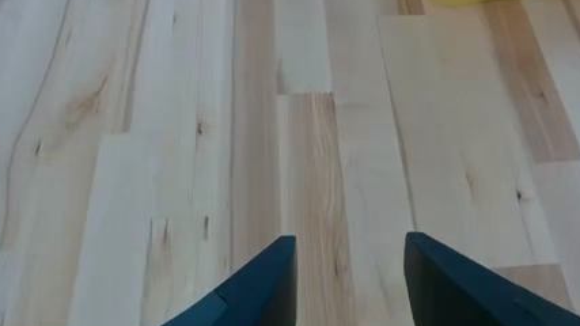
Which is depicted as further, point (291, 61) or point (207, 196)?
point (291, 61)

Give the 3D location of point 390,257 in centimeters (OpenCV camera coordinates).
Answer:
(6.5, 6.1, 27.8)

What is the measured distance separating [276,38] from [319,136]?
4.05 inches

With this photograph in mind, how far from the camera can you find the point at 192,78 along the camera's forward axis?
355mm

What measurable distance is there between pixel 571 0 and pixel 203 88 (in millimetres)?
334

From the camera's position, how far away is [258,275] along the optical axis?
0.265 ft

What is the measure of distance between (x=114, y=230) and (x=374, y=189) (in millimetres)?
176

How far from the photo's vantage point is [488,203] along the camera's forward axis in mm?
293

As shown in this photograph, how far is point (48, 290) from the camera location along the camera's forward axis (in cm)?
27.6

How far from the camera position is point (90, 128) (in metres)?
0.335

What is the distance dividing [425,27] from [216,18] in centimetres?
18.0

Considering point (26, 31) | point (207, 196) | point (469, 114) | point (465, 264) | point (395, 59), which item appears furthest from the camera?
point (26, 31)

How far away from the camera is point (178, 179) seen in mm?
311

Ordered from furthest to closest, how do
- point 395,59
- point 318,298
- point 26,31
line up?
point 26,31 → point 395,59 → point 318,298

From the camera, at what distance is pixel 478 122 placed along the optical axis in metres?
0.325

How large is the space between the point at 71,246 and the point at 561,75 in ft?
1.266

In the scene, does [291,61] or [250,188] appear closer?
[250,188]

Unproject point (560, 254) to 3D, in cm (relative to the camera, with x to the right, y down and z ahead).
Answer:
(17.5, 5.9, 27.4)

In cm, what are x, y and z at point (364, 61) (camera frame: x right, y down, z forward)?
(6.1, -8.2, 35.8)

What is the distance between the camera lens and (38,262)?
28.5 centimetres

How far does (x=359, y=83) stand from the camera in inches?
13.66

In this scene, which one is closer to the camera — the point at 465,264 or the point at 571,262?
the point at 465,264

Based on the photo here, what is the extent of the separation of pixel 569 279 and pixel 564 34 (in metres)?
0.216
